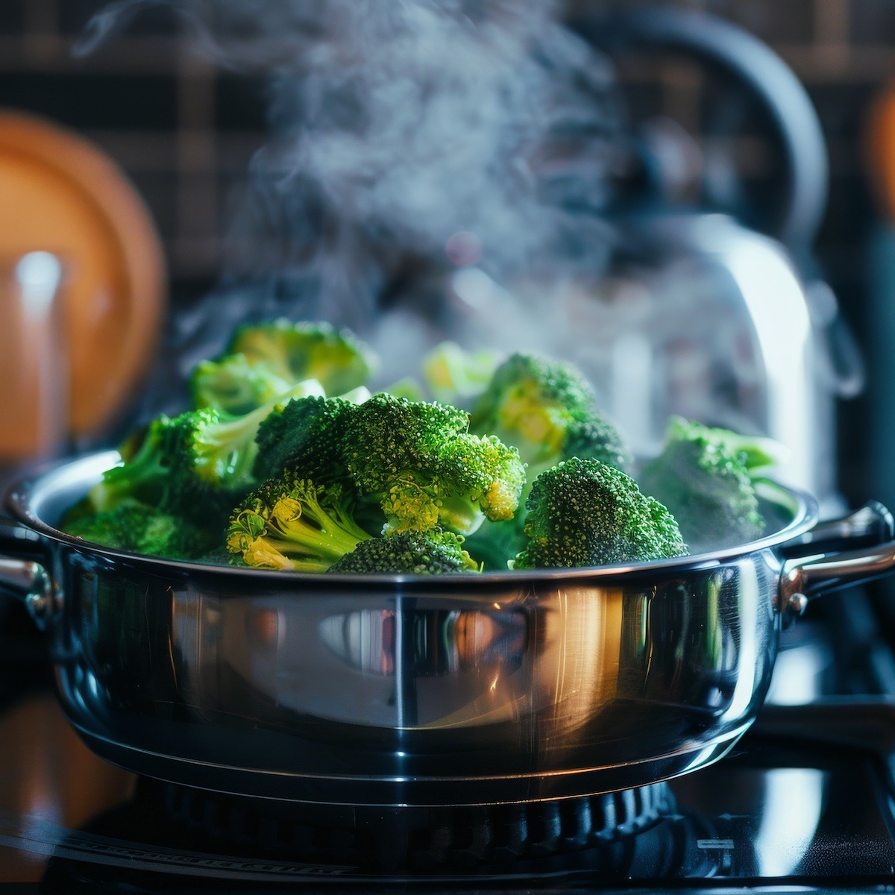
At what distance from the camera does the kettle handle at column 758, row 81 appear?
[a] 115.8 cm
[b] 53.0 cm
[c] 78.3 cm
[c] 78.3 cm
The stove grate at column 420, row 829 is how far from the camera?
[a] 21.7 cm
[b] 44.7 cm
[b] 44.7 cm
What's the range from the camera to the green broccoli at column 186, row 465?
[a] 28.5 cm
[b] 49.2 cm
[b] 49.2 cm
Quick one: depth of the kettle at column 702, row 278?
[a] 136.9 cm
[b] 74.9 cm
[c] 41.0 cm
[b] 74.9 cm
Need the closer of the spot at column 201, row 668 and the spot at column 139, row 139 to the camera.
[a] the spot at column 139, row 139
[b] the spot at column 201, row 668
[b] the spot at column 201, row 668
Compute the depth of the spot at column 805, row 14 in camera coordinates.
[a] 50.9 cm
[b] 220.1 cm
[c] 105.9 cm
[c] 105.9 cm
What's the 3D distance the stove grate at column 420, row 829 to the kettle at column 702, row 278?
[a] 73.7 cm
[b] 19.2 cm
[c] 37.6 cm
[c] 37.6 cm
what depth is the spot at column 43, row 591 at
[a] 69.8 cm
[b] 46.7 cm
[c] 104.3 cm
[b] 46.7 cm
